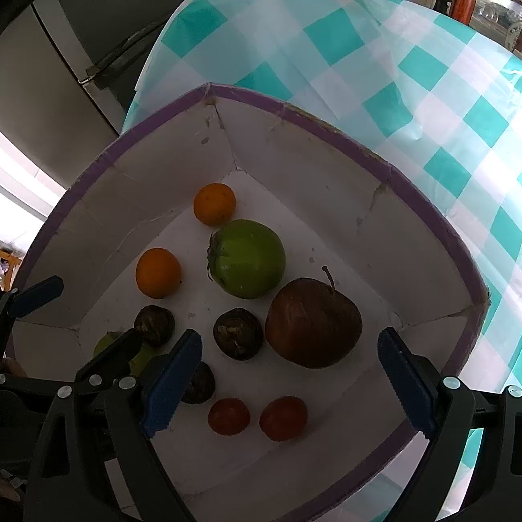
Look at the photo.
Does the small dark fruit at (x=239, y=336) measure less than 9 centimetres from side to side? yes
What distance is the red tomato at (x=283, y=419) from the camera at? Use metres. 0.165 metres
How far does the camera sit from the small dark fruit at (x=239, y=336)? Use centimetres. 18.7 centimetres
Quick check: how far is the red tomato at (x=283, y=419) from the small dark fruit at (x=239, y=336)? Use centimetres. 7.5 centimetres
